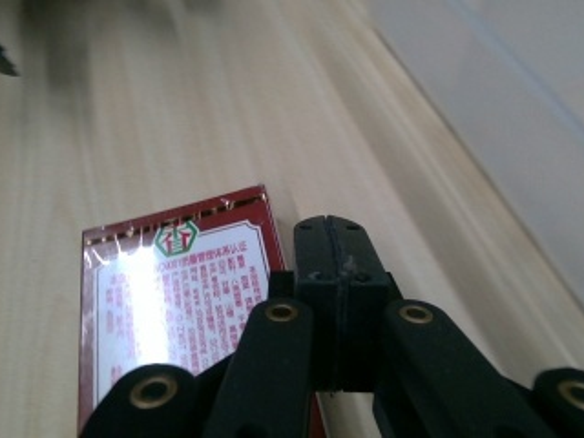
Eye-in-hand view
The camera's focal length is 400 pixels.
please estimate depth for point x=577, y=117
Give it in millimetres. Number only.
150
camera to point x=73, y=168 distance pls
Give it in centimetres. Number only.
16.4
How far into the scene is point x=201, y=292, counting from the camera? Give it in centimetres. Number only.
12.7
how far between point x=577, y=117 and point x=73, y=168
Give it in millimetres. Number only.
200
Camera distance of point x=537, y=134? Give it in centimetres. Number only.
14.8
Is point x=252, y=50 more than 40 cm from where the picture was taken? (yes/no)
No
